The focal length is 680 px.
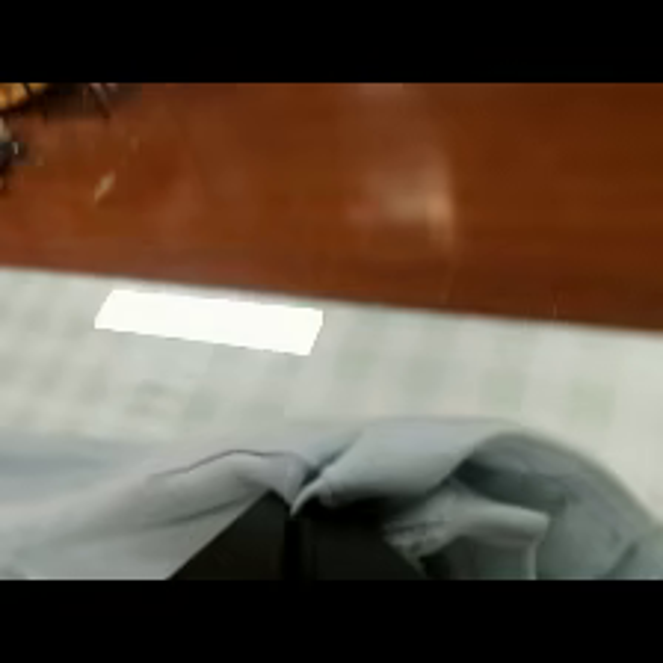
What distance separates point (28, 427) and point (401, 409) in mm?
443

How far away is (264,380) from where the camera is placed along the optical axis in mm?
750

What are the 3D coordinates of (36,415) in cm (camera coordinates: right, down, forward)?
(-30.2, 5.5, 81.9)

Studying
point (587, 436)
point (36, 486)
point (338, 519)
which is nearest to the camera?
point (338, 519)

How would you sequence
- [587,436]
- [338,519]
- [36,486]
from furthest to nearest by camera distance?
1. [36,486]
2. [587,436]
3. [338,519]

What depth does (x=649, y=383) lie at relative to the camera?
0.62m

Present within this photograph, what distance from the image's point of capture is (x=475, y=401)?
66.2 centimetres

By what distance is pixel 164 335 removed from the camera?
32.89 inches

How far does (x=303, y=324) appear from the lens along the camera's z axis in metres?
0.78

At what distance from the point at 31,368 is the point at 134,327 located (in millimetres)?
145

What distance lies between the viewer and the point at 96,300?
2.995 feet

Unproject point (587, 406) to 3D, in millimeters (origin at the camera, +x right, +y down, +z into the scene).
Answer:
(276, 34, 626)

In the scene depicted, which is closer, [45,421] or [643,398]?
[643,398]

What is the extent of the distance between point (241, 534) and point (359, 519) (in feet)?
0.10

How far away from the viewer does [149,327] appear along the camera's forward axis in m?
0.85

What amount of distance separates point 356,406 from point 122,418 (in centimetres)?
27.3

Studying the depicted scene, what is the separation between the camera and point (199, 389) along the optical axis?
0.77 metres

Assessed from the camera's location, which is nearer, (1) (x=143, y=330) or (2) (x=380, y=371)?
(2) (x=380, y=371)

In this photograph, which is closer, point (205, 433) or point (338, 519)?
point (338, 519)

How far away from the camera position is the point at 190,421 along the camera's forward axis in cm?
74.6

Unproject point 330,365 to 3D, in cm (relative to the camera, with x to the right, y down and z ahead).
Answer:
(4.6, -0.5, 73.5)

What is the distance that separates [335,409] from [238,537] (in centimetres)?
55.1
